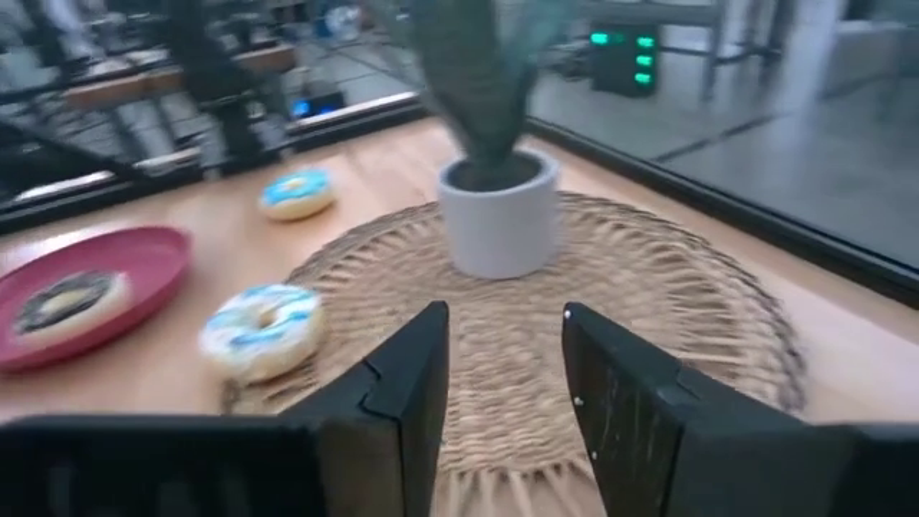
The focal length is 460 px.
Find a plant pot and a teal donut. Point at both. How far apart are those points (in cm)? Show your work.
Plant pot: pixel (498, 221), depth ≈ 34.3 cm
Teal donut: pixel (305, 184), depth ≈ 53.2 cm
Gap across the image ≈ 21.5 cm
Depth gap = 53.2 − 34.3 = 18.9 cm
Straight-line distance = √(gap across the image² + depth gap²) = √(21.5² + 18.9²) = 28.6 cm
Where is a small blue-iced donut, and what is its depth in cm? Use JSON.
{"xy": [260, 336], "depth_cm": 30.5}
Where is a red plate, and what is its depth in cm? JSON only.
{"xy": [145, 252], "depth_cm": 48.3}
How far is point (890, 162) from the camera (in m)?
1.867
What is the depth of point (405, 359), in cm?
7.8
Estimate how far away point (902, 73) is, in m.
2.139
